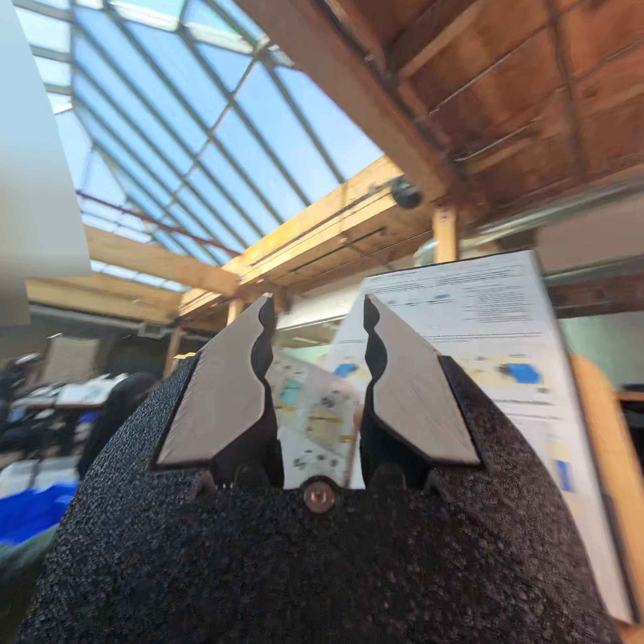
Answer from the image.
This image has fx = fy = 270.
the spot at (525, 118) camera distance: 2.40 metres
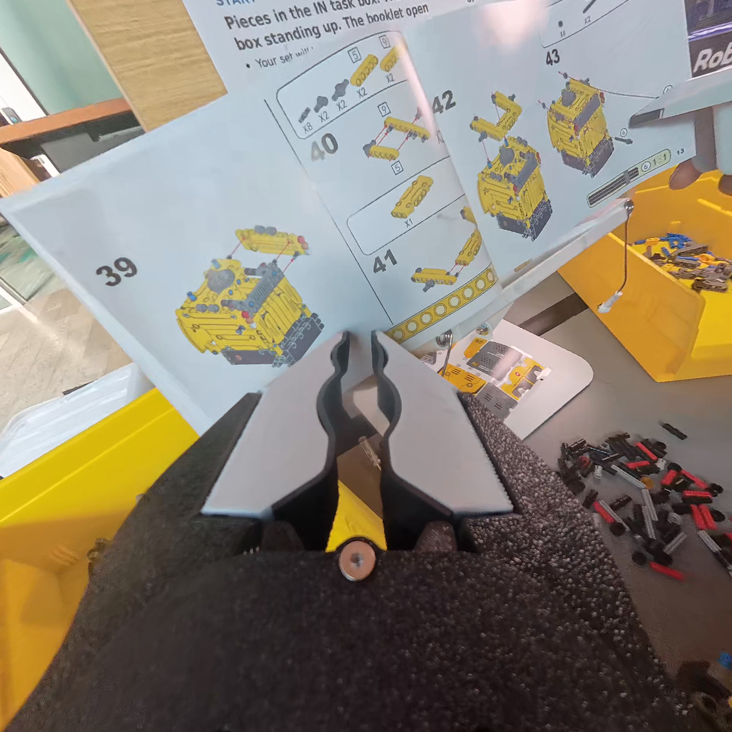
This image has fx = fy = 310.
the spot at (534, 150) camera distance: 0.18 metres
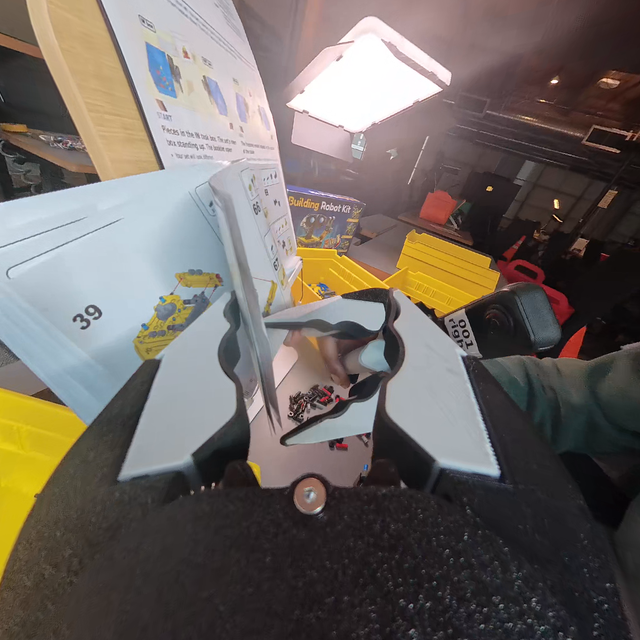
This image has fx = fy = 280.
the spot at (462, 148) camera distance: 4.79 metres
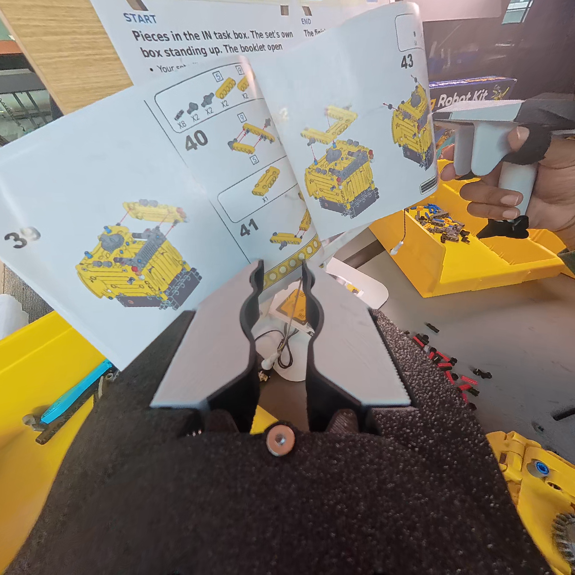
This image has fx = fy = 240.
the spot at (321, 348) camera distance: 0.08 metres
